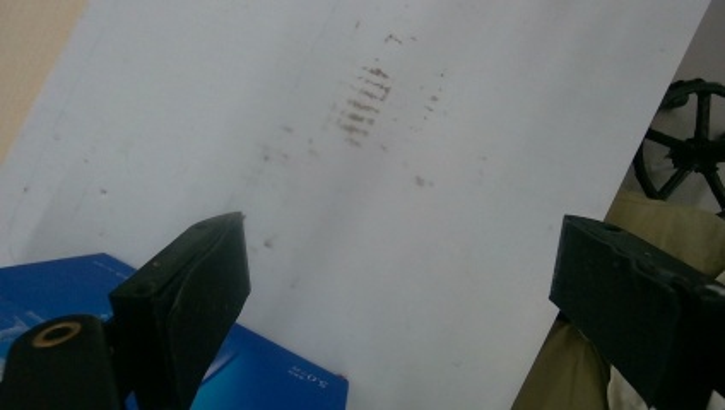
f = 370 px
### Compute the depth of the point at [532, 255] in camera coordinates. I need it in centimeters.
32.9 cm

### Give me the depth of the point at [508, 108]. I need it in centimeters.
33.2 cm

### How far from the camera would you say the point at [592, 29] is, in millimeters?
333 mm

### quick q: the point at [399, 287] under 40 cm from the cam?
yes

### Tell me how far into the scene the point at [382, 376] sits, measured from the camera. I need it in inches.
12.8 in

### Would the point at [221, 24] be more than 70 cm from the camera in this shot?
no

